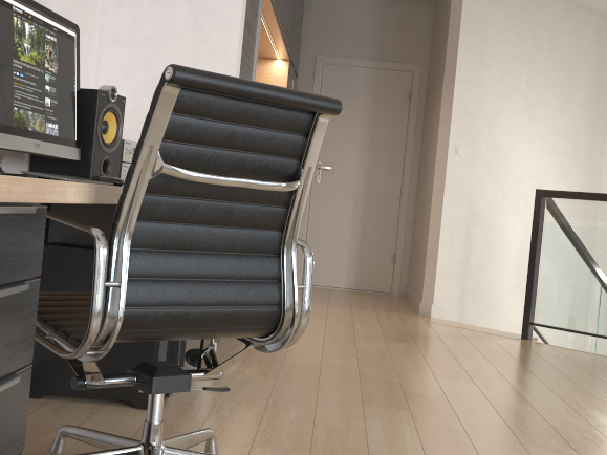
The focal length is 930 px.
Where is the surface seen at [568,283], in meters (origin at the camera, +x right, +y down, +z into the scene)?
(1.71, 0.36, 5.95)

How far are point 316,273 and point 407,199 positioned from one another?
1080mm

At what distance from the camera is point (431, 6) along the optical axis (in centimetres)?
850

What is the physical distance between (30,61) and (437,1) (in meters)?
6.00

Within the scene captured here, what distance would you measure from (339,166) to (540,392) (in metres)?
4.60

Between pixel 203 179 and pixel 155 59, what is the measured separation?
7.44 feet

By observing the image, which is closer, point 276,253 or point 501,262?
point 276,253

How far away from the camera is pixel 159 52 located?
4.02m

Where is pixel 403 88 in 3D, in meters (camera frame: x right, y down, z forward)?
(0.92, -1.28, 8.54)

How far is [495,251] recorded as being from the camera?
745 cm

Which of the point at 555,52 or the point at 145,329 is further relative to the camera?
the point at 555,52

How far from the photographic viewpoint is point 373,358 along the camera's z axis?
188 inches

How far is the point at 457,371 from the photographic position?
4598 mm

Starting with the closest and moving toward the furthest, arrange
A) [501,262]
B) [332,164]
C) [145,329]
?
[145,329] → [501,262] → [332,164]

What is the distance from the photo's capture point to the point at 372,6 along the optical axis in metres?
8.53

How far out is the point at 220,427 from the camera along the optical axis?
305 cm

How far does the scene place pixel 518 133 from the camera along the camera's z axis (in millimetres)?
7534

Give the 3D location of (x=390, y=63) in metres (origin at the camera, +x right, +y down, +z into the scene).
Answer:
(0.80, -1.51, 8.52)

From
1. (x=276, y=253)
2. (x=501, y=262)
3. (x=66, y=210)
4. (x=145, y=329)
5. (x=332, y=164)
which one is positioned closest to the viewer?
(x=145, y=329)

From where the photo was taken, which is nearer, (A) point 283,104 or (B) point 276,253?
(A) point 283,104

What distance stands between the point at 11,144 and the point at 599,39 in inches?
266

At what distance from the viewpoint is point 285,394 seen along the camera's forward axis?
12.0ft

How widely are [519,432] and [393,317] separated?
11.1 feet
